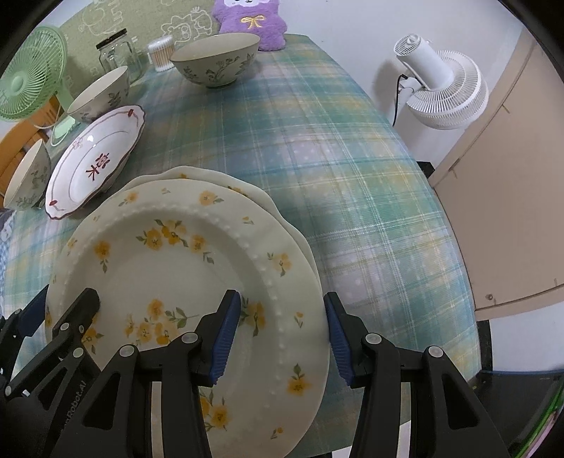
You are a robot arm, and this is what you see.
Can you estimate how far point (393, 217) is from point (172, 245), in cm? 18 cm
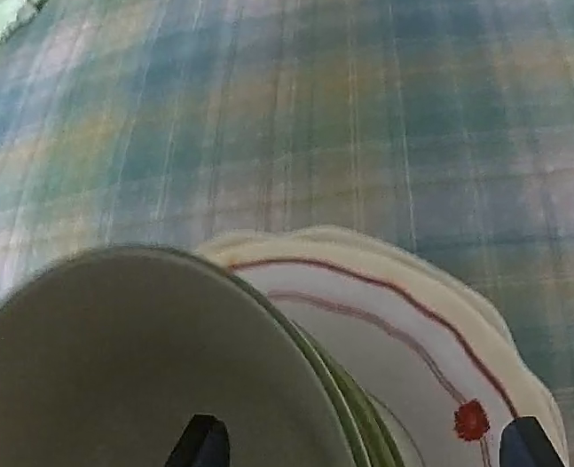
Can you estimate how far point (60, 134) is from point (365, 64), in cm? 21 cm
